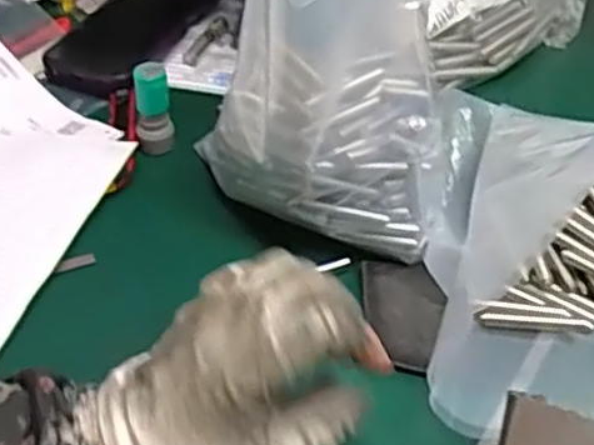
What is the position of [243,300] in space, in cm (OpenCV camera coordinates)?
(-2.2, 3.2, 33.7)

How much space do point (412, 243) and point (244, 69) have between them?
13.4 centimetres

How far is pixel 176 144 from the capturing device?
0.55 meters

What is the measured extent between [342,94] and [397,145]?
0.143 feet

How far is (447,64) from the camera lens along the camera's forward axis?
602 mm

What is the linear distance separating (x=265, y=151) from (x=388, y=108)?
2.91 inches

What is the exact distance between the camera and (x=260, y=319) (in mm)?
324

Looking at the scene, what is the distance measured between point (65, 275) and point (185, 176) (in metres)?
0.12

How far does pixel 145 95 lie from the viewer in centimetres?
51.9

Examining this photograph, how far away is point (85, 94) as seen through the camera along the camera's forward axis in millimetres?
588

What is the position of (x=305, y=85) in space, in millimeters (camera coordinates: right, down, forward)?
(4, -76, 456)

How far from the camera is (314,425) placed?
331 millimetres

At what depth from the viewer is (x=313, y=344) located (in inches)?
12.55

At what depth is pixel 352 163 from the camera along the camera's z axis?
0.43 metres

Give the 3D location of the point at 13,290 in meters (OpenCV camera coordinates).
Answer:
(-0.158, 0.038, 0.451)

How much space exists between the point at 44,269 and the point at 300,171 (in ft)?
0.51

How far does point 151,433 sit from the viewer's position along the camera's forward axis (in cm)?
32.7
